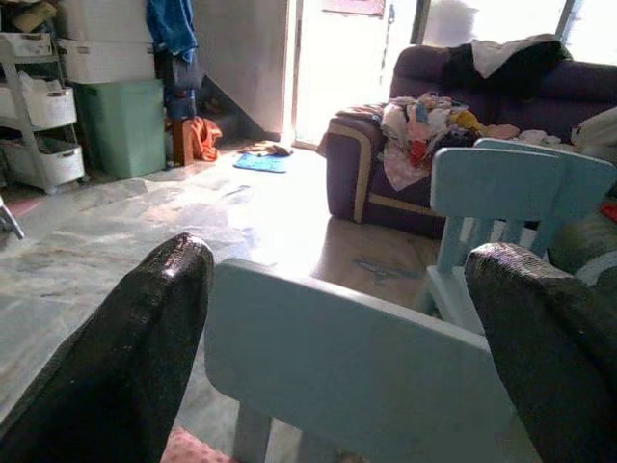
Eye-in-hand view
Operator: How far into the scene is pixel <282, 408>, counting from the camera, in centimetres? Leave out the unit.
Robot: 47.6
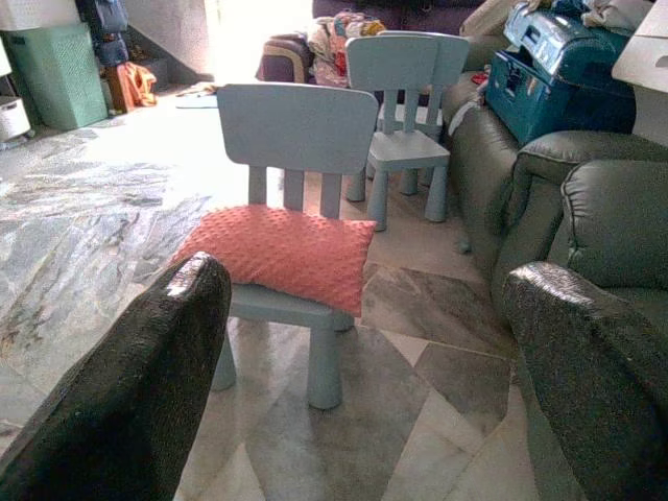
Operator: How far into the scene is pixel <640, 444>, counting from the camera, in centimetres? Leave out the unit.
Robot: 6.4
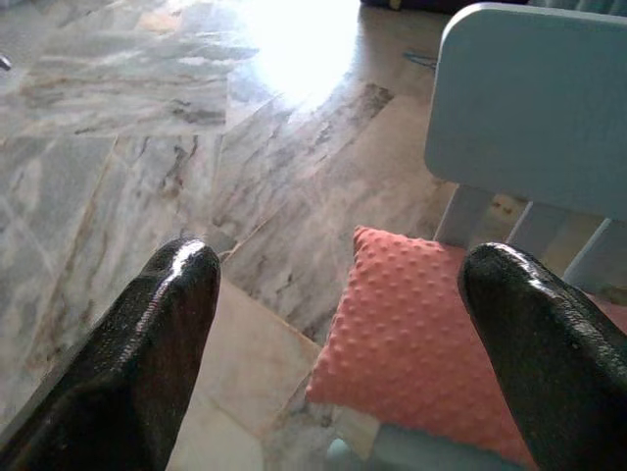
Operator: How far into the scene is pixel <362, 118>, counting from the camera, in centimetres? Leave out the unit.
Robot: 126.8
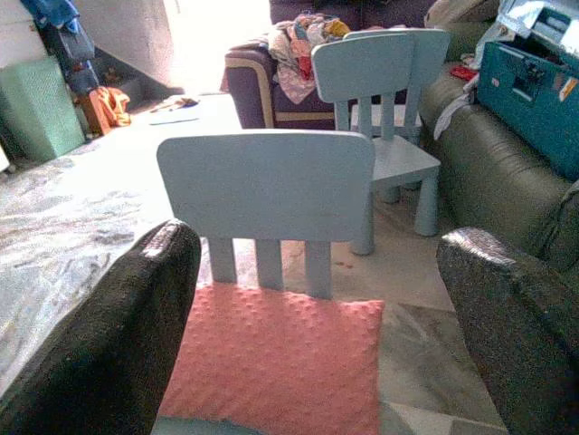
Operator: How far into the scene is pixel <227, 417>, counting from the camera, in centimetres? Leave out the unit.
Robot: 51.9
